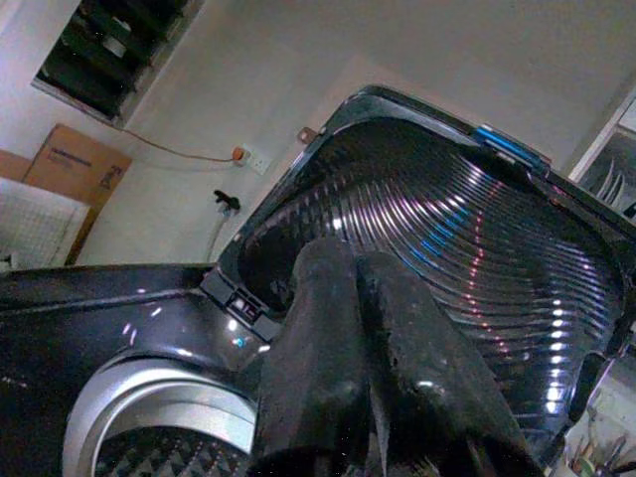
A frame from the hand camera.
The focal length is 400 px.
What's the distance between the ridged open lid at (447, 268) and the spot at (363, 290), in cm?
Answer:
44.9 centimeters.
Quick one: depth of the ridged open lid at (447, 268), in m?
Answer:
0.498 meters.
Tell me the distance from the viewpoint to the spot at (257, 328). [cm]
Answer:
55.7 centimeters.
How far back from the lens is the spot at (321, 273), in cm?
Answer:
7.8 centimeters.
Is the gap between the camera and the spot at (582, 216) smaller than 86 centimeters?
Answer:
Yep.
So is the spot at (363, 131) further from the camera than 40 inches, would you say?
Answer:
Nope.
